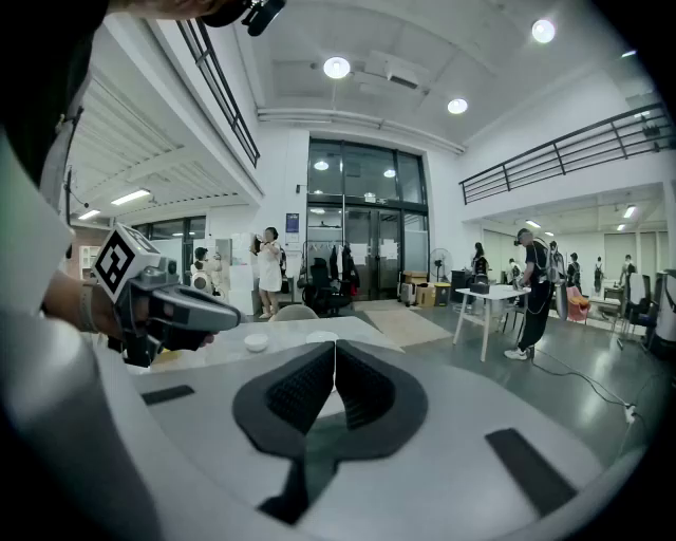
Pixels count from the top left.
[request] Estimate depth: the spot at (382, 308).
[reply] The spot at (382, 308) has a depth from the camera of 3.54 meters.
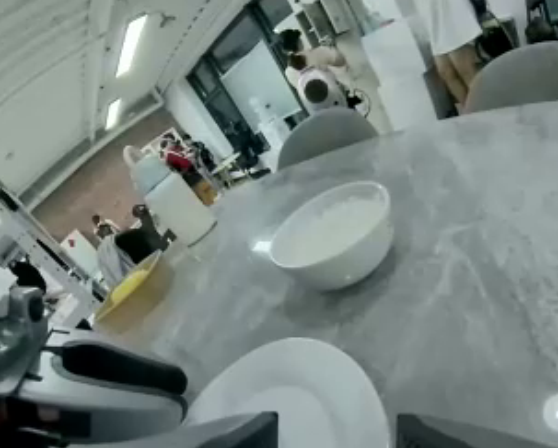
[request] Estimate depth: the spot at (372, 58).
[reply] The spot at (372, 58) has a depth from the camera of 2.46 meters.
